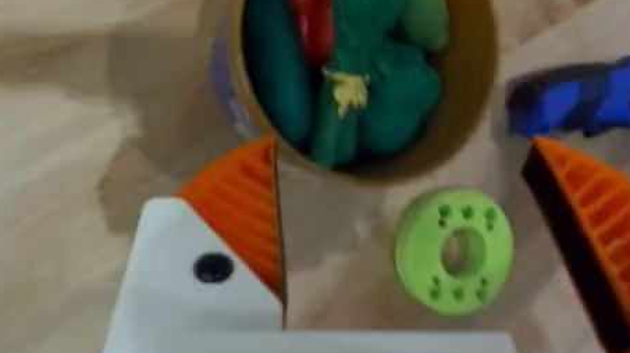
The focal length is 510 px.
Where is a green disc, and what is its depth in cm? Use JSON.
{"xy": [454, 225], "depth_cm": 34.4}
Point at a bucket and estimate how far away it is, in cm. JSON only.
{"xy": [466, 63], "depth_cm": 27.4}
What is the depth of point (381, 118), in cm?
26.1
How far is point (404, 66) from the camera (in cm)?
25.7
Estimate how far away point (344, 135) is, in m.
0.254
